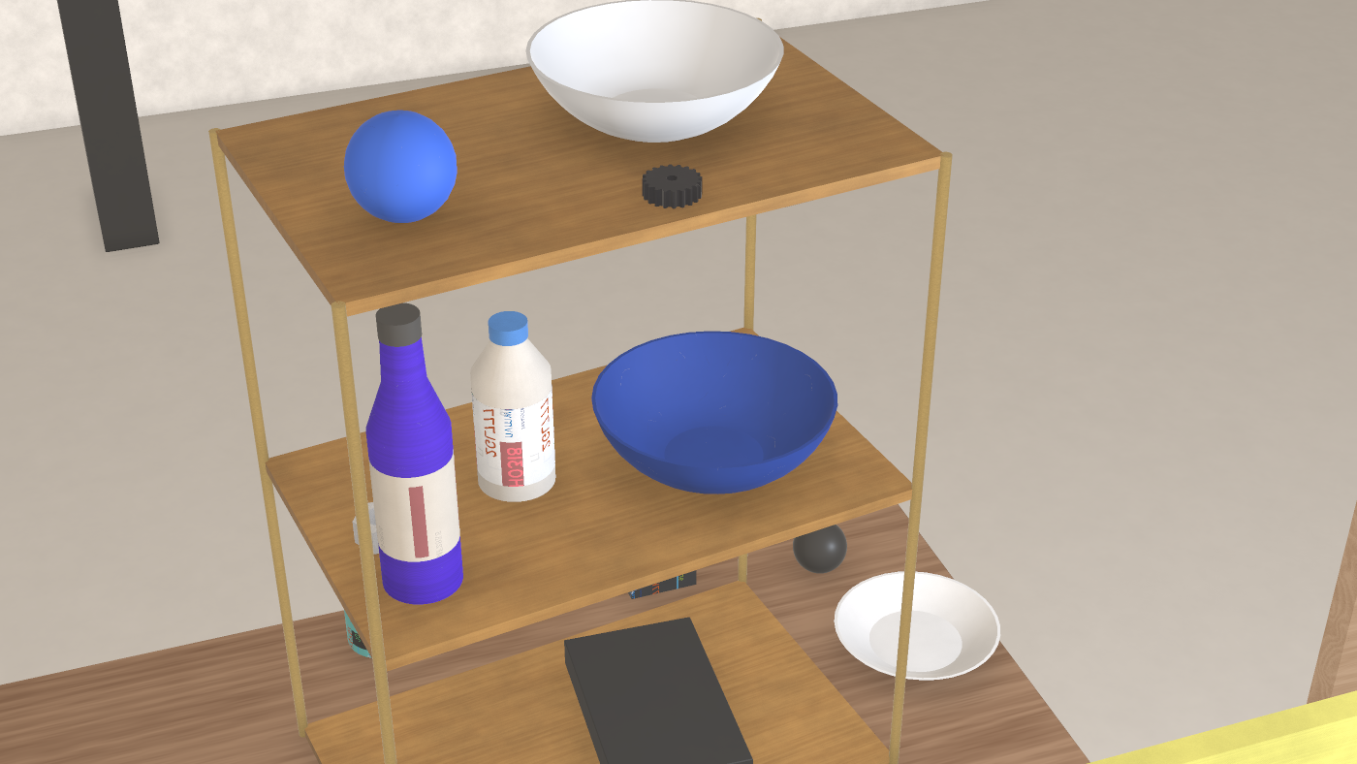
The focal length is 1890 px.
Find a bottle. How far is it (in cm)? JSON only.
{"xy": [513, 413], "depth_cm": 144.5}
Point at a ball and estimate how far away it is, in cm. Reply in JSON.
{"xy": [821, 550], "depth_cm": 186.3}
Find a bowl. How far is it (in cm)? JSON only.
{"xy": [654, 66], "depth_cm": 144.0}
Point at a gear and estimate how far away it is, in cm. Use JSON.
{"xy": [672, 186], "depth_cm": 127.7}
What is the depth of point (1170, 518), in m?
3.447
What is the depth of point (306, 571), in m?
3.317
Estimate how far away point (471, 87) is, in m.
1.439
